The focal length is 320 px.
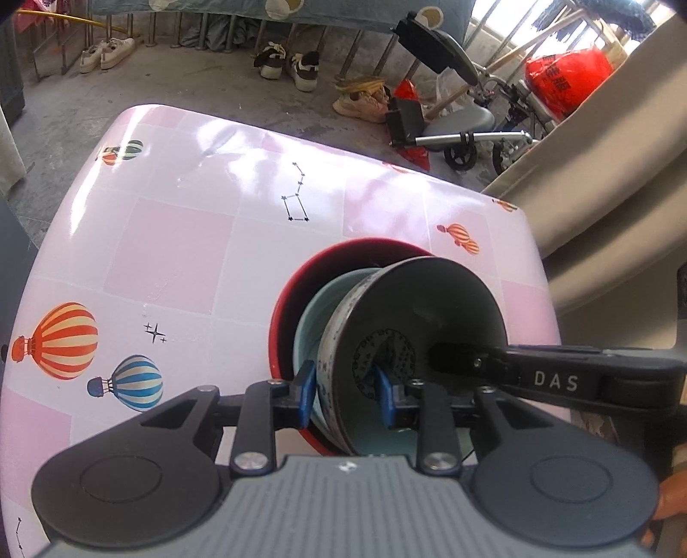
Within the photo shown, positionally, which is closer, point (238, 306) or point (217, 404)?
point (217, 404)

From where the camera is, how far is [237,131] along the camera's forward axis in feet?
1.046

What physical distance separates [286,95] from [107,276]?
120.0cm

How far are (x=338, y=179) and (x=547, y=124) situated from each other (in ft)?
2.710

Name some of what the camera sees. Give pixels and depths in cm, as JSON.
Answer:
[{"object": "table", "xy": [180, 241], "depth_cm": 24.5}, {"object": "red bowl", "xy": [292, 292], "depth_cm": 17.0}, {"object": "pale green bowl", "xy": [314, 318], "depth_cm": 16.9}]

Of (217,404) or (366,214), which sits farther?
(366,214)

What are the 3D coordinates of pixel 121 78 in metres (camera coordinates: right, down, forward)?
(-0.962, -0.916, 0.880)

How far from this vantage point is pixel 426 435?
7.2cm

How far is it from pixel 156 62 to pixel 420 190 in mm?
1453

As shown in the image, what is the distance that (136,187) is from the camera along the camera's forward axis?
0.247 m

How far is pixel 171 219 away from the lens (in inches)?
9.82

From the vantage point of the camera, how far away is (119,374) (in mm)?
187

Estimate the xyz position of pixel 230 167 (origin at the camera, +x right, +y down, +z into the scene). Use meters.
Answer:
(-0.118, -0.128, 0.294)

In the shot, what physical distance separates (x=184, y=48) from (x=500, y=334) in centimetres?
174.5

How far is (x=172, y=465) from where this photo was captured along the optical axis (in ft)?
0.176

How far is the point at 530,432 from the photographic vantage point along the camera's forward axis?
2.51 inches

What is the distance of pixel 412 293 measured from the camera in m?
0.172

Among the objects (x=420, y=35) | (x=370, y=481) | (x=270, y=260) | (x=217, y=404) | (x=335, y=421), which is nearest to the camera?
(x=370, y=481)
